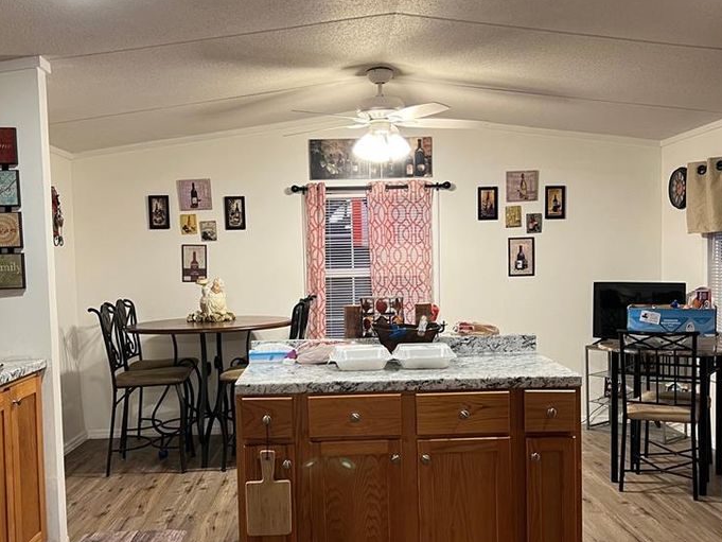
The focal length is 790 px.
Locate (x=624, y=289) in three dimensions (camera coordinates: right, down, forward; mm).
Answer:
(2013, 140, 6050)

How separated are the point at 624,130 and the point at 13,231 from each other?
447 centimetres

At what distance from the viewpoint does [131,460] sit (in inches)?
219

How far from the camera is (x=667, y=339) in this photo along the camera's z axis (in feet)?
15.0

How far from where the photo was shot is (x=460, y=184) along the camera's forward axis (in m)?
6.33

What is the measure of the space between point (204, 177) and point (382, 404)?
377cm

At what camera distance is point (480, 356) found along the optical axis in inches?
137

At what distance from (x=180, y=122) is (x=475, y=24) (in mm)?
2585

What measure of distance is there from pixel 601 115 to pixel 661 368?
6.03 ft

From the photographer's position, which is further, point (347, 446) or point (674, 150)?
point (674, 150)

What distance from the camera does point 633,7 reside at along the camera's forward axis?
10.5 ft

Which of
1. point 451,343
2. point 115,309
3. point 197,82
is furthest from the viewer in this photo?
point 115,309

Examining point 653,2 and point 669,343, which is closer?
point 653,2

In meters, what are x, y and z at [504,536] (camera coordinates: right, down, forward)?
(0.53, 0.99, 2.90)

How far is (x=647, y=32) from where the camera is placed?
3.54 metres

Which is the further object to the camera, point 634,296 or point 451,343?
point 634,296

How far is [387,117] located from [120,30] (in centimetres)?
170

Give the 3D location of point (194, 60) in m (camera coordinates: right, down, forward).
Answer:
(-0.82, -1.03, 3.92)

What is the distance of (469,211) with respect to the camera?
6.33 m

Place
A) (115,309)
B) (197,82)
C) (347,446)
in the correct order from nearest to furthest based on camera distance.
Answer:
(347,446)
(197,82)
(115,309)

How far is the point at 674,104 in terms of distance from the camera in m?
4.99

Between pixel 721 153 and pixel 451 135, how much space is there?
1978 mm

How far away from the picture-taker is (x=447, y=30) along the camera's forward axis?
12.5ft
